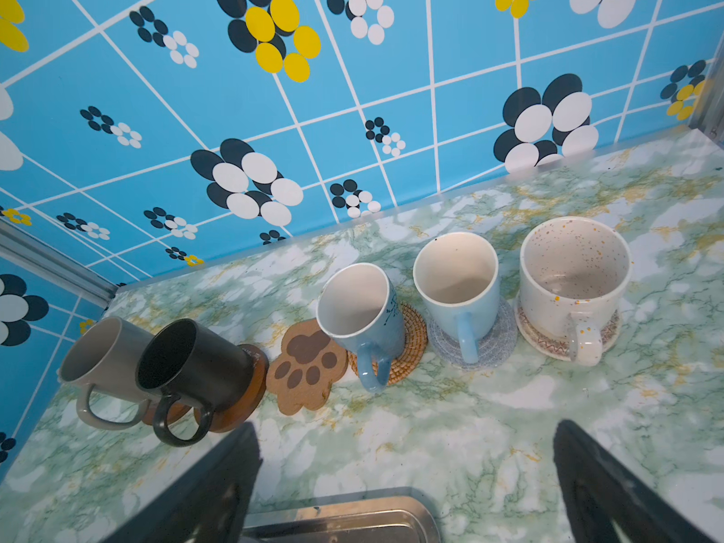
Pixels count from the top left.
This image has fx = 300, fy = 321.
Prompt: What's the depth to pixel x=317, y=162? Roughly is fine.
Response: 52 cm

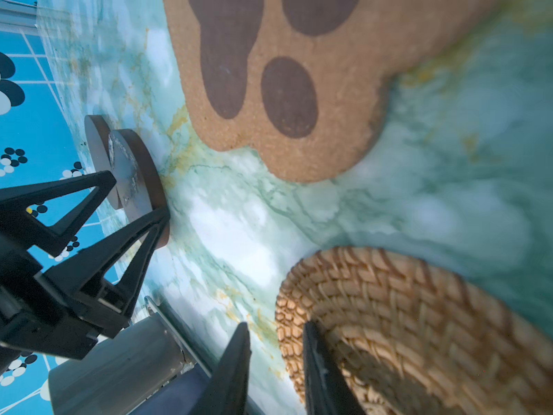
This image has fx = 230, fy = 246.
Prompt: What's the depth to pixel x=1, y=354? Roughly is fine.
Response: 14 cm

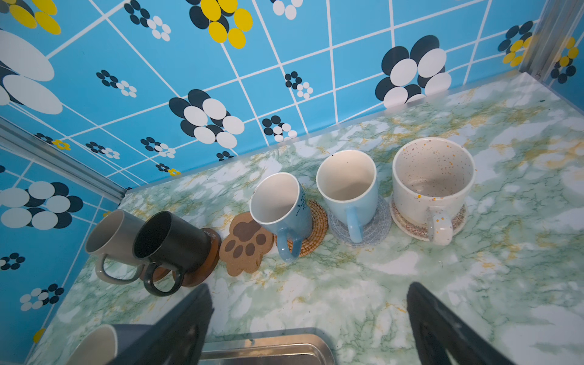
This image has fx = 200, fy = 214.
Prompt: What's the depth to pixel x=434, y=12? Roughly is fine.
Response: 37 cm

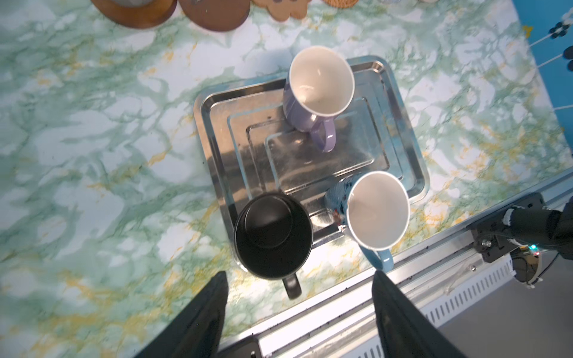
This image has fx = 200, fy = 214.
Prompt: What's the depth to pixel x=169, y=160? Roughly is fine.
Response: 28 cm

